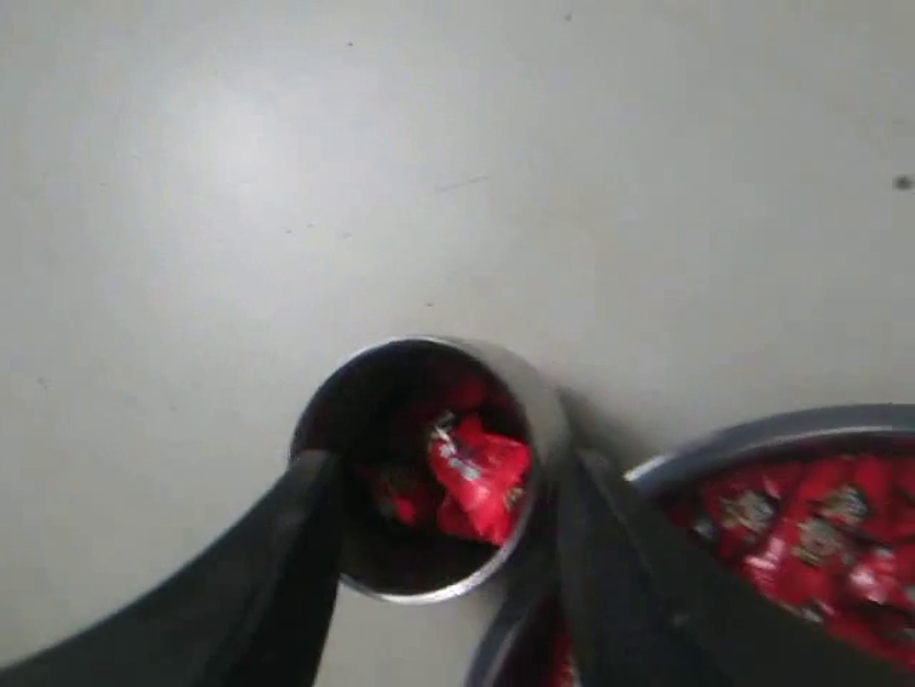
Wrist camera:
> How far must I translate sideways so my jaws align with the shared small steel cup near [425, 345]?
left 7 mm
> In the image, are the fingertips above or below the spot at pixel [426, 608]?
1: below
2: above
2
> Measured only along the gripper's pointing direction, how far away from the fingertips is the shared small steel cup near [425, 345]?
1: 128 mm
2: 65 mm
2
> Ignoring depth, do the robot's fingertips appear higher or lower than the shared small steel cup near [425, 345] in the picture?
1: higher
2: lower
2
